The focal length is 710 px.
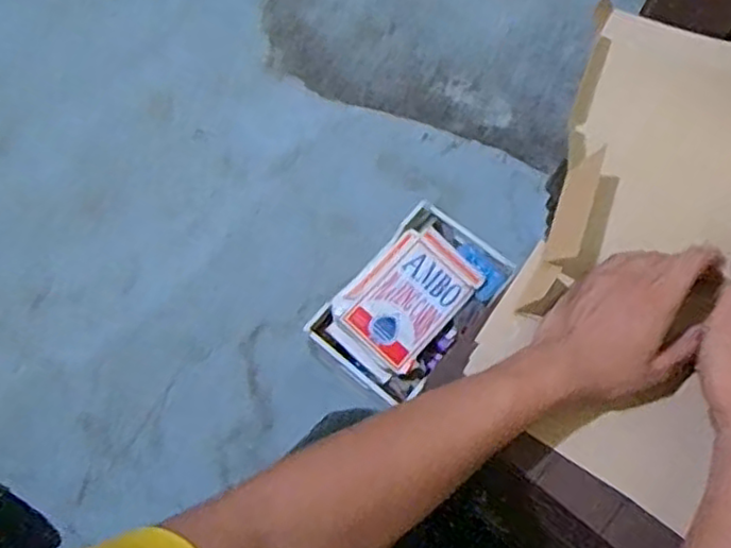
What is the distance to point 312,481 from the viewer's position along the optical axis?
431mm

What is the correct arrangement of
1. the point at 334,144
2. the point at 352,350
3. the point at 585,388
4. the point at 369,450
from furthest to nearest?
the point at 334,144 → the point at 352,350 → the point at 585,388 → the point at 369,450

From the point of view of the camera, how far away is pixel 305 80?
1382 mm

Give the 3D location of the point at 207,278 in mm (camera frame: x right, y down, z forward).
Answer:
(-279, 8, 1256)

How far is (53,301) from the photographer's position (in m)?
1.268

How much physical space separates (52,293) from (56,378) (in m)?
0.159

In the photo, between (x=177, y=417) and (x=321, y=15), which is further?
(x=321, y=15)

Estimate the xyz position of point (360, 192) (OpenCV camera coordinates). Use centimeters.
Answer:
(-0.9, -14.6, 127.6)

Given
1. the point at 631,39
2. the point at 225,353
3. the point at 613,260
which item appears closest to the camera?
the point at 613,260

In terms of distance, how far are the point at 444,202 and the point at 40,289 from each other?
0.741 metres

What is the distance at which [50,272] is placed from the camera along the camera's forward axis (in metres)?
1.284

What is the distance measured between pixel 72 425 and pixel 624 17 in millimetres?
1017

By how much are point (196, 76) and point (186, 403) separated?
2.135 ft

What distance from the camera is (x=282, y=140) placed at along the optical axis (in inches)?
52.67

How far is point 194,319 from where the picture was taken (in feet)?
4.043

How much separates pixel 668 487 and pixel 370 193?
83.9 centimetres

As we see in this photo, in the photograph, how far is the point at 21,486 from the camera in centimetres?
115.4

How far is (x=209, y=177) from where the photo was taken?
1329mm

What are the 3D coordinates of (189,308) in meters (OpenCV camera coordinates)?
(-0.307, 0.060, 1.240)

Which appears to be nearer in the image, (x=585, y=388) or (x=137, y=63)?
(x=585, y=388)

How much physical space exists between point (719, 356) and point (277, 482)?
1.003 ft

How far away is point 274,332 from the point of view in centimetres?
120.5

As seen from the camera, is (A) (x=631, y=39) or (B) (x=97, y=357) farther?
(B) (x=97, y=357)
